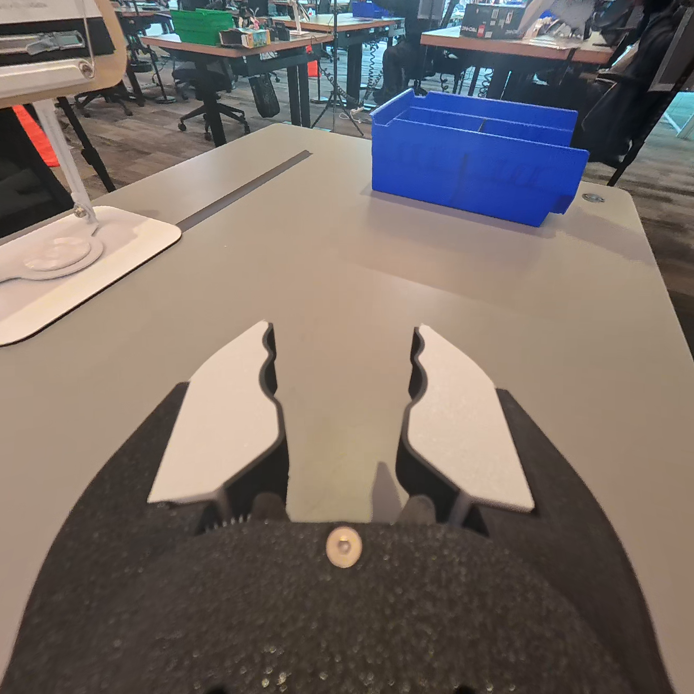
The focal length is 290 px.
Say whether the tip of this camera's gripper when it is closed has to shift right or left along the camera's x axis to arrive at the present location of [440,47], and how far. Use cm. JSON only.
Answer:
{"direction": "right", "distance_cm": 45.3}

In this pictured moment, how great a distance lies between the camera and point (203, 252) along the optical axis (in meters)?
0.359

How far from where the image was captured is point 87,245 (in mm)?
338

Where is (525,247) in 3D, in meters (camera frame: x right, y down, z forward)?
(0.241, -0.134, 0.393)

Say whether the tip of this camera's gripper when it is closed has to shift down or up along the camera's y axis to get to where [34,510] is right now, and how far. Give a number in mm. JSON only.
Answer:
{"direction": "down", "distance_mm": 110}

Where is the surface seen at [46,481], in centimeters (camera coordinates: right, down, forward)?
(-19.6, 8.7, 19.0)

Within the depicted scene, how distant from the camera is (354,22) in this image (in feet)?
9.003

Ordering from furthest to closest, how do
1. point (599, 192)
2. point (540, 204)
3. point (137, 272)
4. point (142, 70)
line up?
point (142, 70), point (599, 192), point (540, 204), point (137, 272)

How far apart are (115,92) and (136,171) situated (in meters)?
2.119

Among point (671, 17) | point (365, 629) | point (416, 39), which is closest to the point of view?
point (365, 629)

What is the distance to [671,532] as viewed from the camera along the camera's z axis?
184 mm

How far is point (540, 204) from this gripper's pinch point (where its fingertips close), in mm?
414

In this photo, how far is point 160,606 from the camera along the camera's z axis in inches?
1.67

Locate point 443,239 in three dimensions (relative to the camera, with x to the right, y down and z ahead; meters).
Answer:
(0.132, -0.146, 0.398)

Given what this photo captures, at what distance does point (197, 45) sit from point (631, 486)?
264.6cm

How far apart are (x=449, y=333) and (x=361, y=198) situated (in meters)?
0.298

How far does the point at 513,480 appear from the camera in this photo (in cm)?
6.5

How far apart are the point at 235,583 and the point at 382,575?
23 mm

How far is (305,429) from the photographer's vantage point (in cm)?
21.9

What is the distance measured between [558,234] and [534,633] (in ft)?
1.672

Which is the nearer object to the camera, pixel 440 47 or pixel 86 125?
pixel 440 47

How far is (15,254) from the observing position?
0.329m

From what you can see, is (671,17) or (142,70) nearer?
(671,17)

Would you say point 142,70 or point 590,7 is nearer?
point 590,7

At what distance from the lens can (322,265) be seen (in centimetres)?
35.0

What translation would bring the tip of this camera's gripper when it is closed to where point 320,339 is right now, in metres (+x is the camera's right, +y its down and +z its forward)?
(-0.024, 0.002, 0.133)

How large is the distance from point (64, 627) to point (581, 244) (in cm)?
54.5
